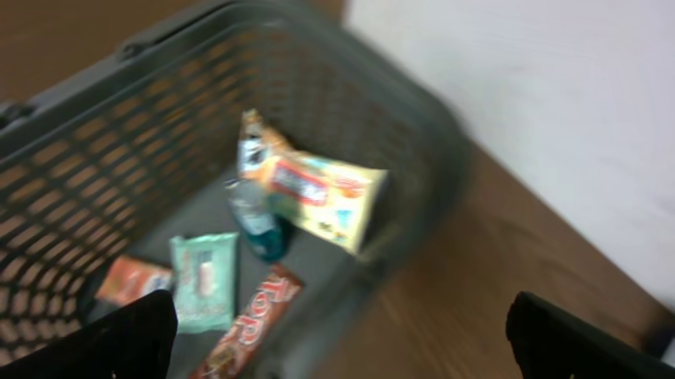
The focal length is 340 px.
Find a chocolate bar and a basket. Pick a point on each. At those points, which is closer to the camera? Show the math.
Chocolate bar: pixel (251, 322), depth ≈ 42.7 cm
Basket: pixel (85, 190), depth ≈ 34.6 cm
Comparison: 34.6 < 42.7
Closer to the camera: basket
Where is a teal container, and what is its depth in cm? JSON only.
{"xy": [258, 228], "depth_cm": 38.6}
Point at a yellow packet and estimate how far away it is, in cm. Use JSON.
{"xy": [321, 200], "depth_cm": 46.1}
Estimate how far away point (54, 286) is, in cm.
38.3
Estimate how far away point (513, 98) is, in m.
0.533
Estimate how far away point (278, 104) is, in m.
0.467
